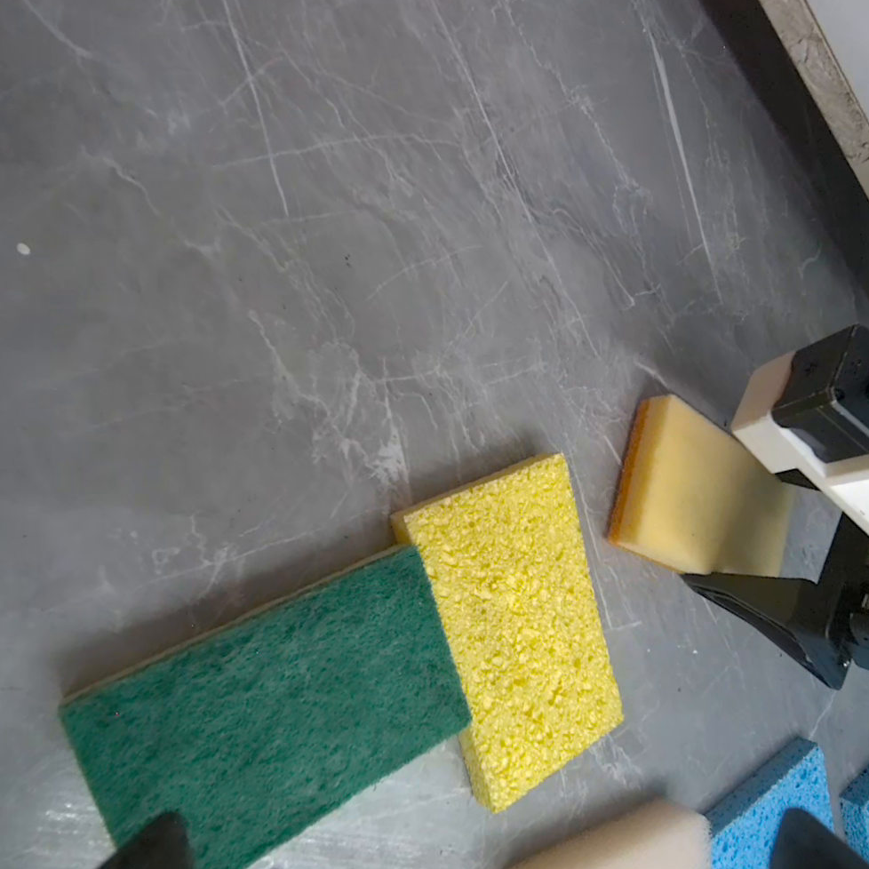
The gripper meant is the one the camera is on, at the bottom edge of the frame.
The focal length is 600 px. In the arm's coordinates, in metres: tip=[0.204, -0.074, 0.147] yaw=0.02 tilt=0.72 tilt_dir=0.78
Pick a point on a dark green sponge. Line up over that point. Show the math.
Dark green sponge: pixel (259, 700)
Spot straight below the gripper: (294, 677)
Gap right in the image ≈ -0.010 m
Gap up in the image ≈ -0.005 m
Image right, in the arm's axes = (cos(yaw), sin(yaw)) = (cos(0.02), sin(0.02)) = (1.000, 0.020)
Image up, in the arm's axes = (-sin(yaw), cos(yaw)) = (-0.020, 1.000)
Move = gap right · image right + gap up · image up = -0.010 · (1.000, 0.020) + (-0.005) · (-0.020, 1.000) = (-0.010, -0.005) m
Goal = tip + move = (0.204, -0.074) + (-0.010, -0.005) = (0.194, -0.079) m
Length of the move = √((-0.010)² + (-0.005)²) = 0.011 m
Lined up before moving (within 0.02 m)? 0.011 < 0.02, so yes
